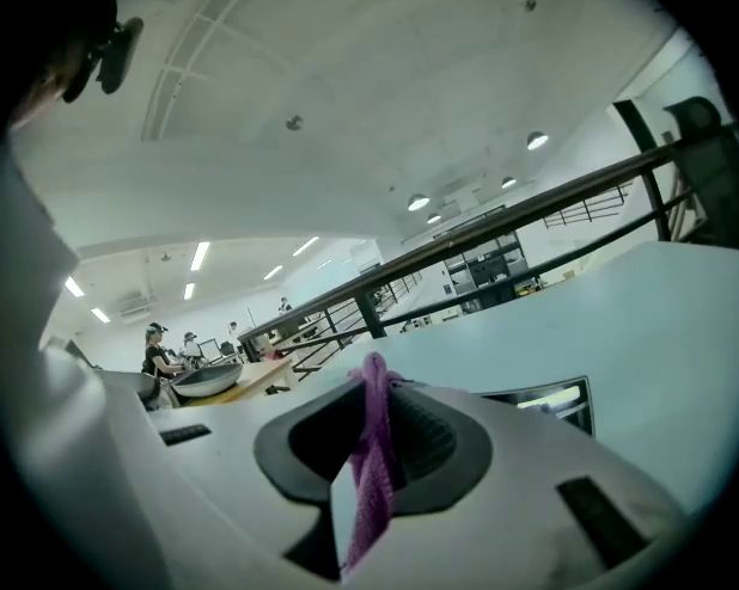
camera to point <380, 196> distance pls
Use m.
4.14
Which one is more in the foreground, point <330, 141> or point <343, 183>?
point <330, 141>
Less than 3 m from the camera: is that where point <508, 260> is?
nope
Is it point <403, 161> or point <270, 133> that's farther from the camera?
point <403, 161>
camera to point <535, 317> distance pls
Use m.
0.33
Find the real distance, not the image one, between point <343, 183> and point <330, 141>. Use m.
1.04
